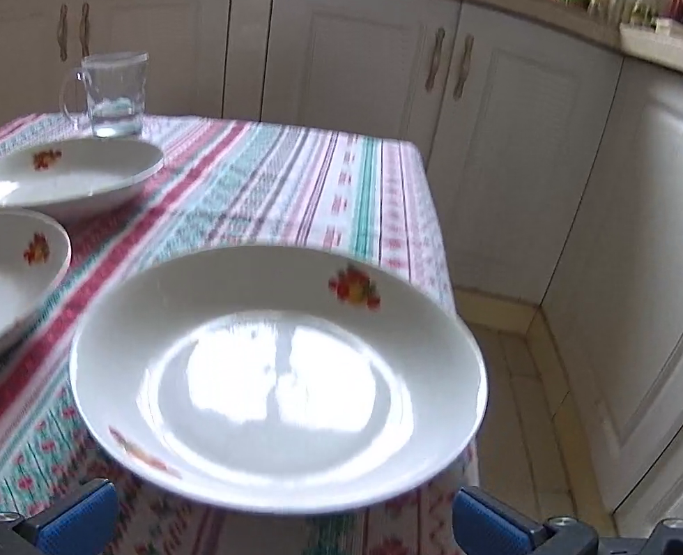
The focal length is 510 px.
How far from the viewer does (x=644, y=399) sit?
2.401 ft

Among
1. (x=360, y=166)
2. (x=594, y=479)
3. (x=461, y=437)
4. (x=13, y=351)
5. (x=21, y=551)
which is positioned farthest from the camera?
(x=594, y=479)

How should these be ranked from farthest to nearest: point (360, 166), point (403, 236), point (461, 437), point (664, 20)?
point (664, 20)
point (360, 166)
point (403, 236)
point (461, 437)

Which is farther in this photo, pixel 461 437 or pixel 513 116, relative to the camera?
pixel 513 116

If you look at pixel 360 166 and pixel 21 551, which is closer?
pixel 21 551

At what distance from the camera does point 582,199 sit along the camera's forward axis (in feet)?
3.702

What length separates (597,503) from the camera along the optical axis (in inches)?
30.93

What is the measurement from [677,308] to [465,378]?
0.665m

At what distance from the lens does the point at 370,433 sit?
0.218 meters

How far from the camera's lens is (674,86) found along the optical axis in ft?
2.457

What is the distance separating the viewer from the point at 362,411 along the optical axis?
230mm

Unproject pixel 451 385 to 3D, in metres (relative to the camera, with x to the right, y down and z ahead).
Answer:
(0.050, 0.047, 0.225)

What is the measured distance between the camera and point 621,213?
936 mm

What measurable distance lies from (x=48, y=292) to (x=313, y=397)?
0.138 meters

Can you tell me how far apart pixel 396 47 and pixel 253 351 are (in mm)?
936

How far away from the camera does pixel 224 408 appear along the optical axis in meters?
0.220

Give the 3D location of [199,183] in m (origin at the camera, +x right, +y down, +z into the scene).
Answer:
(-0.126, -0.088, 0.455)

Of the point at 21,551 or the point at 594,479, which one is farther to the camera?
the point at 594,479

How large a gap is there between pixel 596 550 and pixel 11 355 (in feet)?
0.874

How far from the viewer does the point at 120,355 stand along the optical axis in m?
0.219

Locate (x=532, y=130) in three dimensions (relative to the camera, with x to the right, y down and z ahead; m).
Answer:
(0.424, -0.338, 1.069)

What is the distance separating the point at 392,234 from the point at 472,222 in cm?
83.8

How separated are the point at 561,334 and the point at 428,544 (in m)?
1.084
